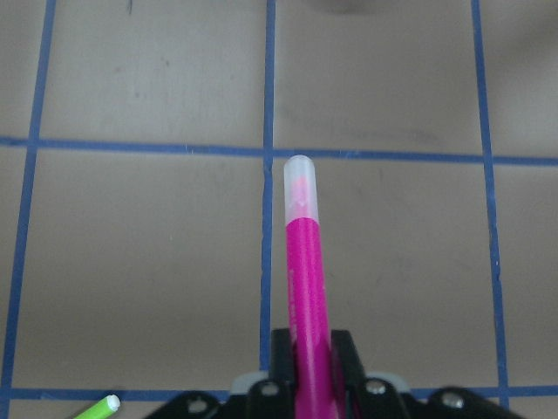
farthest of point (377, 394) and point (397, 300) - point (397, 300)
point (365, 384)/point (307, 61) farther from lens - point (307, 61)
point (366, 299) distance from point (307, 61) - 263 mm
